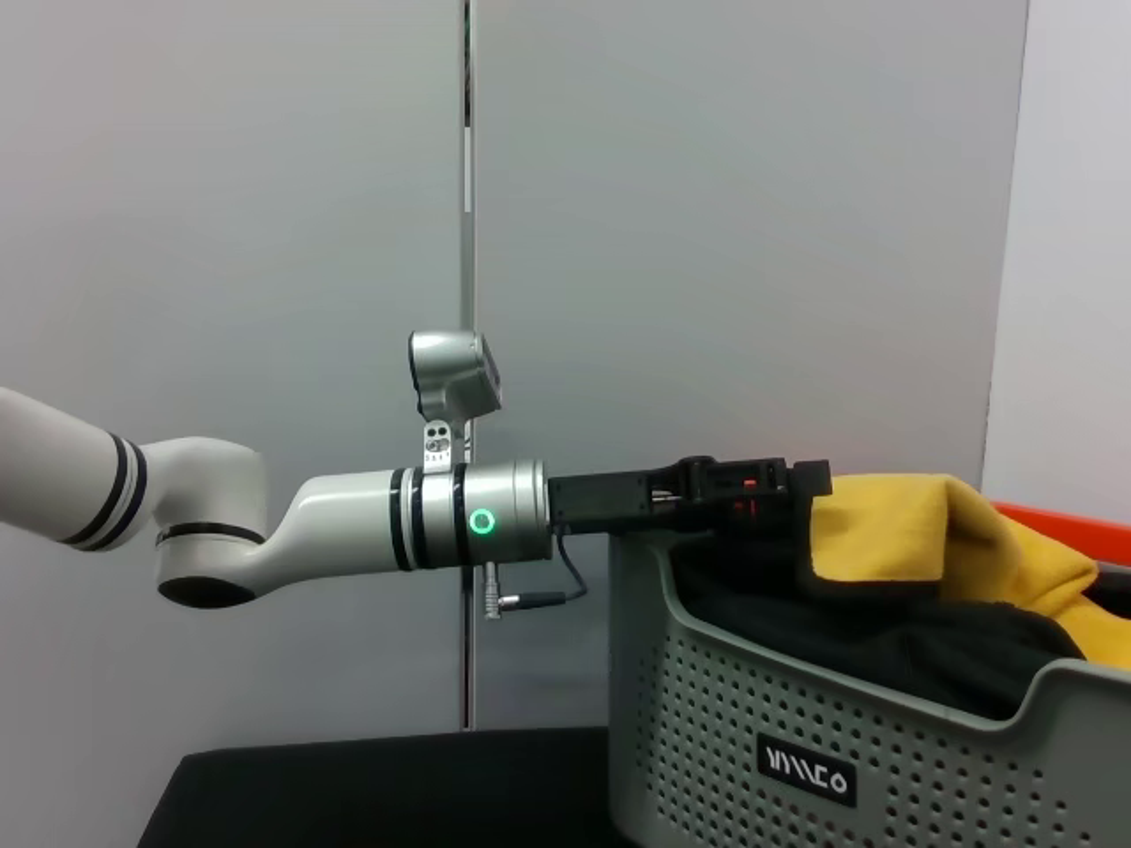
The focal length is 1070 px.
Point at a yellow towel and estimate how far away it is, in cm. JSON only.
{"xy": [896, 530], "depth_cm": 51.8}
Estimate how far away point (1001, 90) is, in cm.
80.6
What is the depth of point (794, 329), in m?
0.792
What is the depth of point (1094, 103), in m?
0.763
